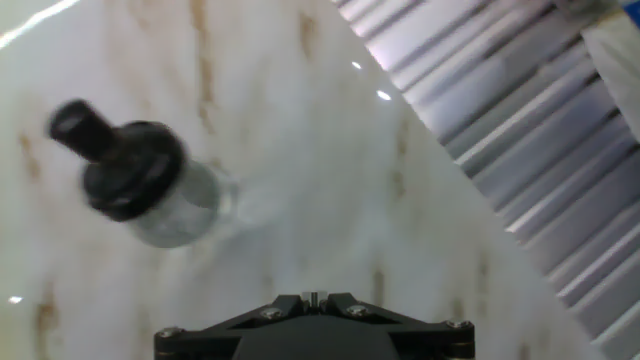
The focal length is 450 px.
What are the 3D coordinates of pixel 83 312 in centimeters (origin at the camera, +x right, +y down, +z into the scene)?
(-20.0, 11.4, 37.9)

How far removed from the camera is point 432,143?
416 mm

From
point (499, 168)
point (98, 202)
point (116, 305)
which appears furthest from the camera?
point (499, 168)

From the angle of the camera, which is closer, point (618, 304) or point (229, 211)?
point (229, 211)

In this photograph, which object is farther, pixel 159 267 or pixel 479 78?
pixel 479 78

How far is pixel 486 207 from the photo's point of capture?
0.420m

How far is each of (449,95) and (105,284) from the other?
0.346m

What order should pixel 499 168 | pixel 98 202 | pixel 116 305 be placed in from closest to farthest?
pixel 98 202 → pixel 116 305 → pixel 499 168

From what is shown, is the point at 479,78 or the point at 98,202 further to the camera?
the point at 479,78

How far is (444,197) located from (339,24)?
18.4cm

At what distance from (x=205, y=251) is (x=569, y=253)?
1.108 feet

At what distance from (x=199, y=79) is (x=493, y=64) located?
271mm

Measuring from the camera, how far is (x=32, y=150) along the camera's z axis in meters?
0.378

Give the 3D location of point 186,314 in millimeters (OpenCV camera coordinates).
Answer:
(-117, 118, 388)

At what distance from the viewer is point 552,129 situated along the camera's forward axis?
432mm

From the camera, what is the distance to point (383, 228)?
1.340 ft

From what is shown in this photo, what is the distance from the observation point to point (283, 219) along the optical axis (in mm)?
399

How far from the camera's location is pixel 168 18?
0.393 metres

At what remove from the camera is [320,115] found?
40.5 centimetres

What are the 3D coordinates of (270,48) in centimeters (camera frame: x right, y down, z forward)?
(-4.7, -11.3, 40.2)

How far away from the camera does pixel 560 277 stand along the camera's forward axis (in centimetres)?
42.9

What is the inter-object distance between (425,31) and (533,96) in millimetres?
120

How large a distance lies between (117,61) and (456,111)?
30.4cm
